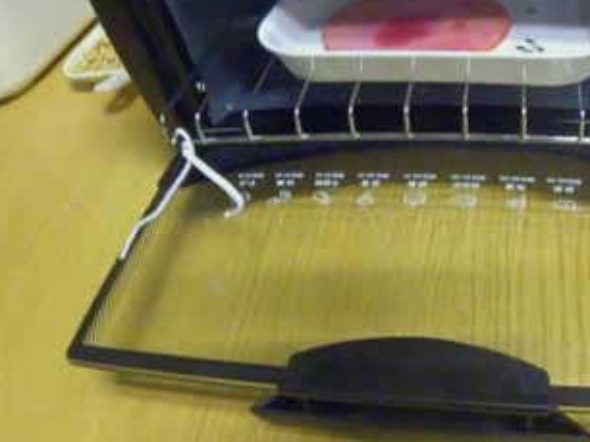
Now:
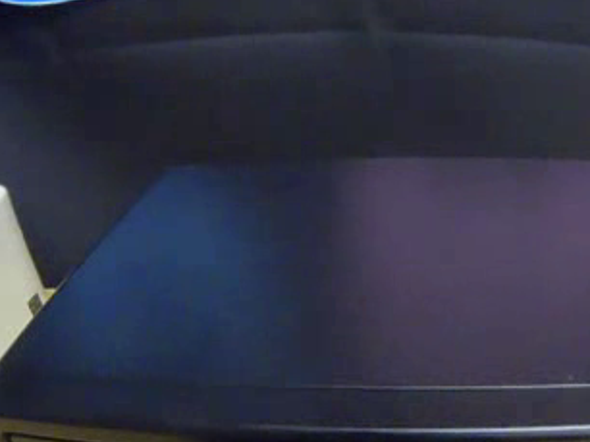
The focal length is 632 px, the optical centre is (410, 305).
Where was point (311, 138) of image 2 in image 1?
out of view
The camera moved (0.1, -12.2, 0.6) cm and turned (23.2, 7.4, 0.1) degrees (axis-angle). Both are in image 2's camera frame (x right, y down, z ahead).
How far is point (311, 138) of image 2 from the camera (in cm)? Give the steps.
Same point in image 1: out of view, so can't triangulate
Depth ≈ 65.0 cm
